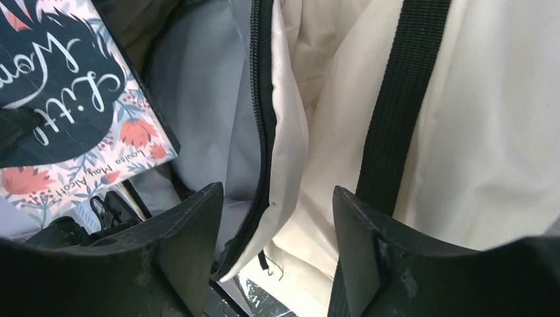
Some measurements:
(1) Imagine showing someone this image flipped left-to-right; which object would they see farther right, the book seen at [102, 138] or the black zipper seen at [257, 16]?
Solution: the book
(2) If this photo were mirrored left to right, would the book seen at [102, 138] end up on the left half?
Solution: no
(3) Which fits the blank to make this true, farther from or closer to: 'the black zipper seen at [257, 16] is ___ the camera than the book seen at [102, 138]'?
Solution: closer to
